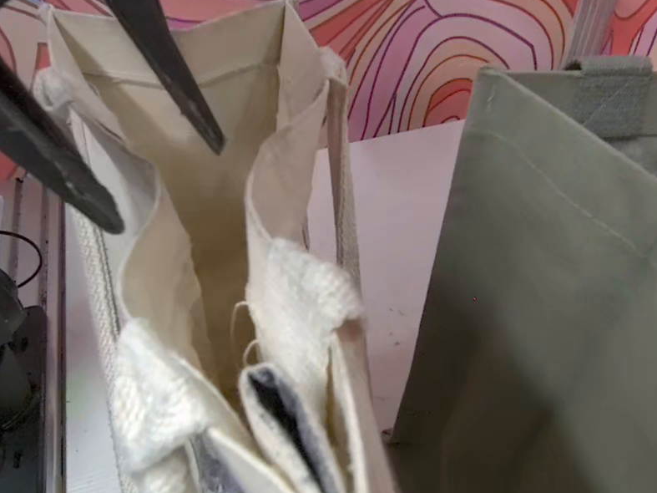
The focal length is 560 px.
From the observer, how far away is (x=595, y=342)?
0.228 meters

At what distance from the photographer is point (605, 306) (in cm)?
22.1

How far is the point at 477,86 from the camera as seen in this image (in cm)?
26.0

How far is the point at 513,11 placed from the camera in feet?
2.516

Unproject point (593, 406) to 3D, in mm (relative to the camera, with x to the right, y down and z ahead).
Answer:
(115, 65, 231)

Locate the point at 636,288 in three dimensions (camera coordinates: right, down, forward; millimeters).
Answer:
(116, 15, 203)

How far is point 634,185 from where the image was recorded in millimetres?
201

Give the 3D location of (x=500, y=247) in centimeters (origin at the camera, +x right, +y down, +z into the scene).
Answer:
(8.6, 0.1, 27.7)

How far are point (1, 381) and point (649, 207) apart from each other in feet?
1.487

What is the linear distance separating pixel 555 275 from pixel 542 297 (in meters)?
0.015

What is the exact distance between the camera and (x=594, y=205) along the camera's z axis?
0.217 meters

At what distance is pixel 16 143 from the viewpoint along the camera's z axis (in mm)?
151

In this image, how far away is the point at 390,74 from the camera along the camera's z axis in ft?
2.527

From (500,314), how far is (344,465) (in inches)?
8.49

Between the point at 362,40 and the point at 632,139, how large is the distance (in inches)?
19.17

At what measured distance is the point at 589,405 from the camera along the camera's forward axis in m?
0.233
